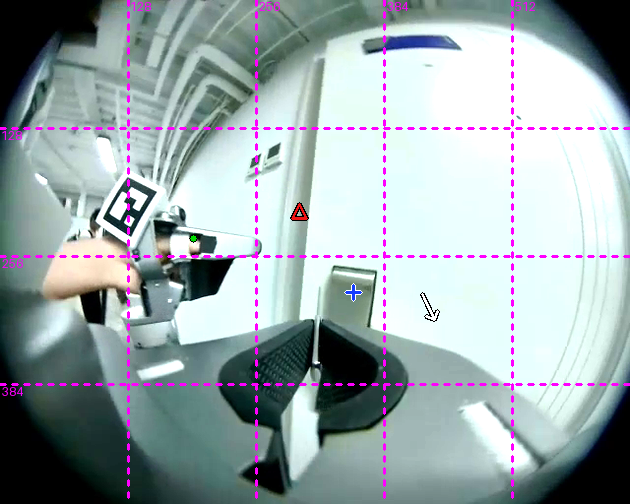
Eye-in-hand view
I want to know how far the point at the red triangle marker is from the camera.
13.8 inches
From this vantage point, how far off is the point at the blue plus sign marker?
8.5 inches
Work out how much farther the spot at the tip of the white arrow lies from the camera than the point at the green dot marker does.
1.6 inches
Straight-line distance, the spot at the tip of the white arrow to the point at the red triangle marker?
13.2 inches
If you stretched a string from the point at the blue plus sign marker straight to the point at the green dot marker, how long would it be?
8.4 inches
